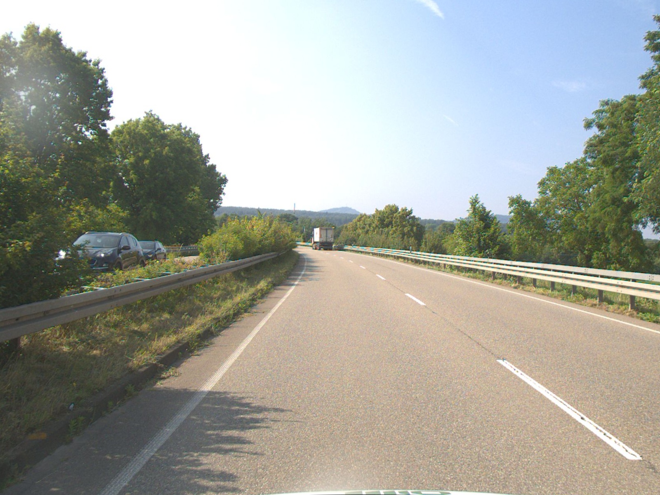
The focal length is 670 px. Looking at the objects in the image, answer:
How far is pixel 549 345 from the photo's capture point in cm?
1006

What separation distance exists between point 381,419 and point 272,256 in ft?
95.5

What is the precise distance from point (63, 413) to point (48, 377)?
115cm

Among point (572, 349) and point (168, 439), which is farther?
point (572, 349)

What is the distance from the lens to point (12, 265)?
19.3 feet

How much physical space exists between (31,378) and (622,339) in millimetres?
8800

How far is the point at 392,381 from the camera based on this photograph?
7.51m

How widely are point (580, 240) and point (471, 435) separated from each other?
5219cm

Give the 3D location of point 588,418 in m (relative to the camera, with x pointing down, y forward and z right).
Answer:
(1.47, 5.93, 2.33)

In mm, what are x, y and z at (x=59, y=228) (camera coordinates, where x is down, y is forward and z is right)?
(-169, 6261, -2487)

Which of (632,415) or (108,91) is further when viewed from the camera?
(108,91)

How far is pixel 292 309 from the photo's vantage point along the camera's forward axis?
50.0 feet

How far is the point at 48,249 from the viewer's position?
674cm

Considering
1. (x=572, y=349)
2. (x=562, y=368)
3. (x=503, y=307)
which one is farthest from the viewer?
(x=503, y=307)

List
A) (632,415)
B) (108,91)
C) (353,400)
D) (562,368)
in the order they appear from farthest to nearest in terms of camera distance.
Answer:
(108,91), (562,368), (353,400), (632,415)

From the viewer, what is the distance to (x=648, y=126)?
29.7 meters

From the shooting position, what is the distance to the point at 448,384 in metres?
7.40

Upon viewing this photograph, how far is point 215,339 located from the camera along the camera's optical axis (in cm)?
1065

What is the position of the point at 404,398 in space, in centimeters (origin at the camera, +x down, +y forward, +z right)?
(145, 667, 75)

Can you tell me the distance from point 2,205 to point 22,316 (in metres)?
1.00

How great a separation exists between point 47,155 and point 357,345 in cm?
4240

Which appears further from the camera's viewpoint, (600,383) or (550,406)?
(600,383)

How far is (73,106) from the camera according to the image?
164 feet
